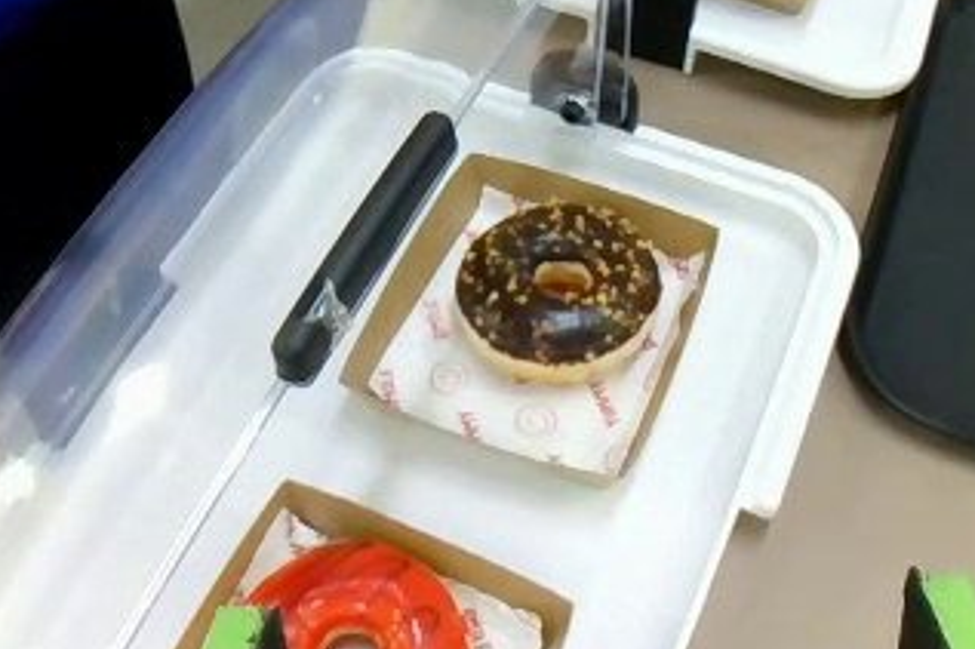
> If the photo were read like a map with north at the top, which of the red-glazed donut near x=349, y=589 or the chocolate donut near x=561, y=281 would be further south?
the red-glazed donut
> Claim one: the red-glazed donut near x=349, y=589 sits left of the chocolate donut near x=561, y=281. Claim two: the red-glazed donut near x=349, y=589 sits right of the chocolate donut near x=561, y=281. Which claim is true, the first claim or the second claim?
the first claim
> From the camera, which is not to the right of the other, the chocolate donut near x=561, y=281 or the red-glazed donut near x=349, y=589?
the red-glazed donut
